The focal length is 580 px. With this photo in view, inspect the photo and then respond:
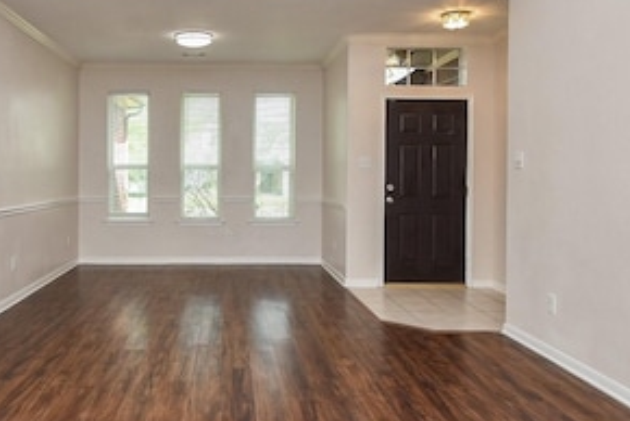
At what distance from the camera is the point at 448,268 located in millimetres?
6494

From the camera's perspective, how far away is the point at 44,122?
19.1 ft

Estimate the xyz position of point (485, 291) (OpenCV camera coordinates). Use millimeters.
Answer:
(1677, 790, 6204)

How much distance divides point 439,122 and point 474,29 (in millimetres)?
1014

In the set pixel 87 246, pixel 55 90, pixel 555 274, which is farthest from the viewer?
pixel 87 246

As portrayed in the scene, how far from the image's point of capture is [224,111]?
7473 millimetres

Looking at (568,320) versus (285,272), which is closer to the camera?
(568,320)

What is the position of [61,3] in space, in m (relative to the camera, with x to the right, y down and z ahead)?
(-2.08, -1.70, 4.40)

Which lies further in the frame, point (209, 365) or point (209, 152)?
point (209, 152)

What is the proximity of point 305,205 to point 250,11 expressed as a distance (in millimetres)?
3334

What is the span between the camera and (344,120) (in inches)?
247

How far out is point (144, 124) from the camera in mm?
7398

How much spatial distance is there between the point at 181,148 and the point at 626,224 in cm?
548

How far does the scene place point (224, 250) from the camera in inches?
301

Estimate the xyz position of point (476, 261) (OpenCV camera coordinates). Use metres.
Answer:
(1.68, 0.51, 6.50)

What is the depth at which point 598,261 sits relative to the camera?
3498 mm

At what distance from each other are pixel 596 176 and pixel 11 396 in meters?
3.43

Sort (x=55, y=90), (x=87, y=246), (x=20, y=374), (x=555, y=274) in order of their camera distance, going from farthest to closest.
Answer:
(x=87, y=246) → (x=55, y=90) → (x=555, y=274) → (x=20, y=374)

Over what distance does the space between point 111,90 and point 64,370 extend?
4735 mm

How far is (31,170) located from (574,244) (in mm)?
4724

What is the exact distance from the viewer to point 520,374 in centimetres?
372

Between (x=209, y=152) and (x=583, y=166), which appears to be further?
(x=209, y=152)

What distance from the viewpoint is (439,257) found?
6.46 m
